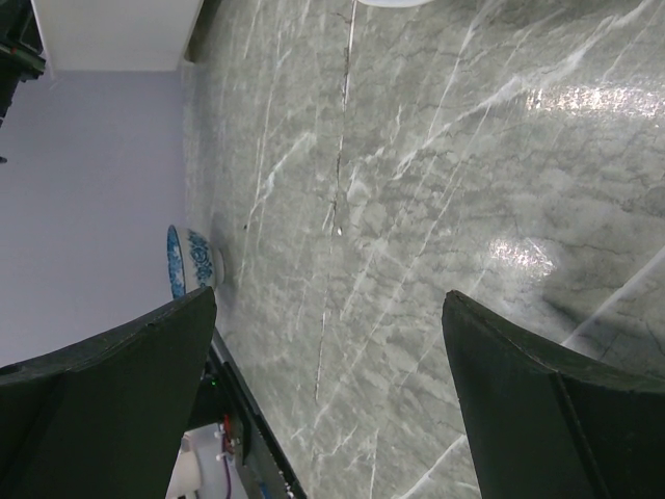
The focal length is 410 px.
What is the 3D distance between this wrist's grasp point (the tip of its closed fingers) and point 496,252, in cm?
7.2

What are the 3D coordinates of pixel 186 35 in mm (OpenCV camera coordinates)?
(-185, -254, 487)

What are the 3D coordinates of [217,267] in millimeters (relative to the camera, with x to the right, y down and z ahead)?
(-155, 26, 517)

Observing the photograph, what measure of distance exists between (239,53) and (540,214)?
35.8 cm

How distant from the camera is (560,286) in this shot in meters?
0.143

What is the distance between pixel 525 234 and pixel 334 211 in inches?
5.64

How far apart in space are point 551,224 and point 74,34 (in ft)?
1.647

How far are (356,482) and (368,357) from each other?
3.95 inches

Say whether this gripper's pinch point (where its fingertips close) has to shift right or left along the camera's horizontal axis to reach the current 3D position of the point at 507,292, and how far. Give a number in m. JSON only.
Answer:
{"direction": "right", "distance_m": 0.072}

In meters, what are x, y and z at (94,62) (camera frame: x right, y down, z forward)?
(-0.297, -0.222, 0.487)

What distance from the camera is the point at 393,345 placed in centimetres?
23.1

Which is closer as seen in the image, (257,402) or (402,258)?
(402,258)

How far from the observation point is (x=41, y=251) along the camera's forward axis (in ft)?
2.156

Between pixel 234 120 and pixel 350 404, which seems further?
pixel 234 120

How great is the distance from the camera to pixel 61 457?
7.0cm

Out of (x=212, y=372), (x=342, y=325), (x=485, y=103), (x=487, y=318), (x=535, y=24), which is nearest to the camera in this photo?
(x=487, y=318)

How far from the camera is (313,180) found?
294mm

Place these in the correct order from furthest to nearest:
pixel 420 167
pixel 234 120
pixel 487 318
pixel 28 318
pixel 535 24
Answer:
pixel 28 318
pixel 234 120
pixel 420 167
pixel 535 24
pixel 487 318

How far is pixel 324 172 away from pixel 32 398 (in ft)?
0.762

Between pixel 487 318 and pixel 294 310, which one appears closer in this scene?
pixel 487 318

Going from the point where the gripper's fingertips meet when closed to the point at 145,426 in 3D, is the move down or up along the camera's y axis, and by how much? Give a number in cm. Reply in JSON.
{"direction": "down", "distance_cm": 2.5}

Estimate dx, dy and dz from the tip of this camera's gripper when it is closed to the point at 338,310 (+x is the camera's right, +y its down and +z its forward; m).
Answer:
(0.004, 0.025, 0.133)

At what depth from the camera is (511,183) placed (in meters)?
0.156

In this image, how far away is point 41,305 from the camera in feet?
2.240

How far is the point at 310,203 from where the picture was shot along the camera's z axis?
0.994ft

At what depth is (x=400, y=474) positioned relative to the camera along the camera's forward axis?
237mm

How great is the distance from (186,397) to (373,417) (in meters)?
0.162
